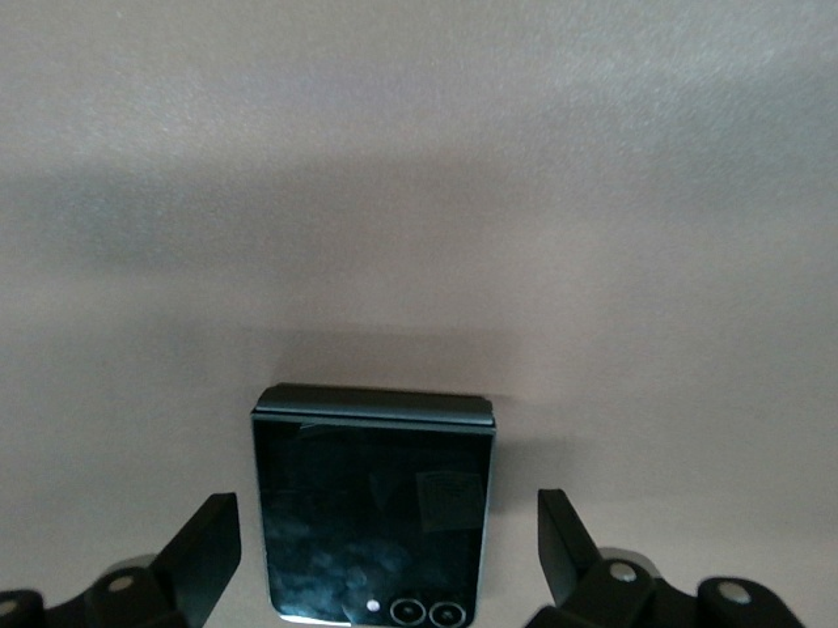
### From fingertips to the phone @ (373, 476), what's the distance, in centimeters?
approximately 2.0 cm

